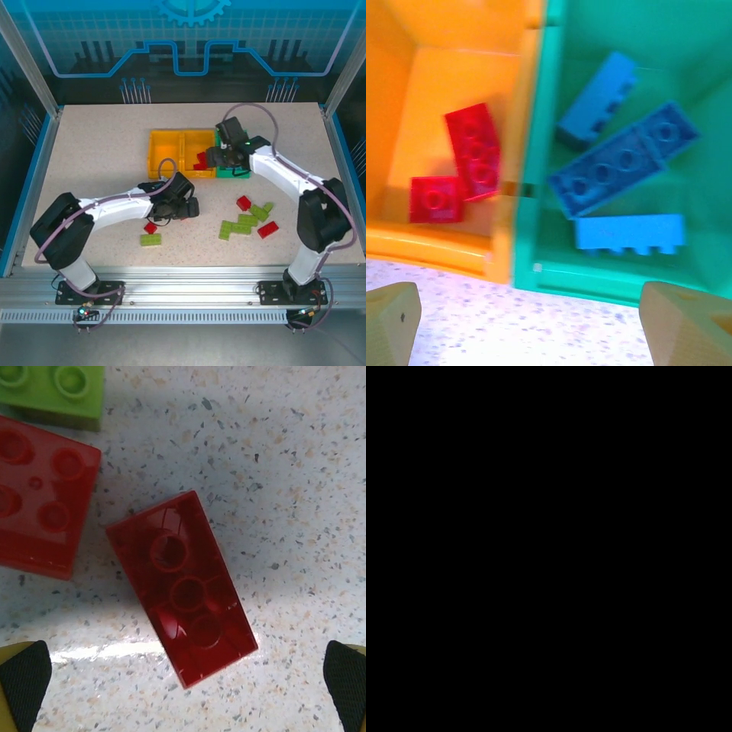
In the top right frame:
Query: Is the green bin at pixel (707,46) located at the right of the gripper, in this picture?
Result: Yep
Query: Along the approach direction, how far is the green bin at pixel (707,46) past the fingertips?
Result: 128 millimetres
